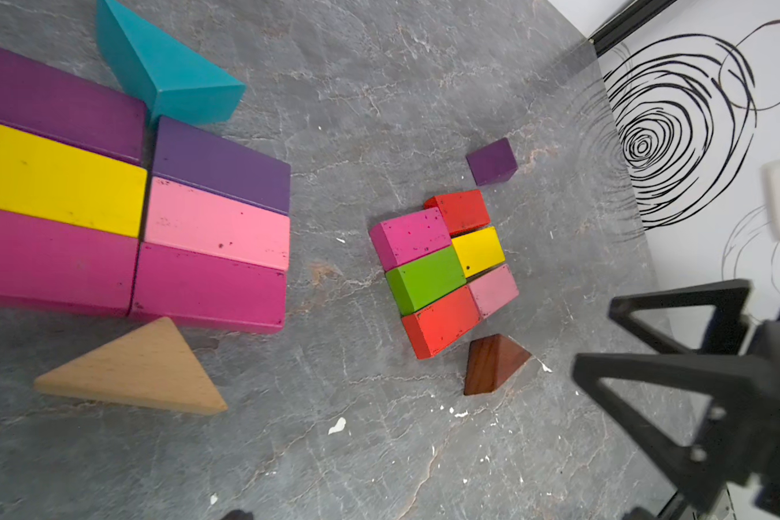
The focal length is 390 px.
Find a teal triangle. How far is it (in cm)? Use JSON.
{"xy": [163, 73], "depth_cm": 16.4}
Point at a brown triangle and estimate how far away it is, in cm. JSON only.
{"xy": [497, 356], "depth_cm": 27.4}
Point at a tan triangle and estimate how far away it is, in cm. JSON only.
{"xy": [144, 370], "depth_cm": 13.7}
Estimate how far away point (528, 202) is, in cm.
41.8
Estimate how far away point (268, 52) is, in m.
0.237
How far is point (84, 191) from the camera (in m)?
0.150
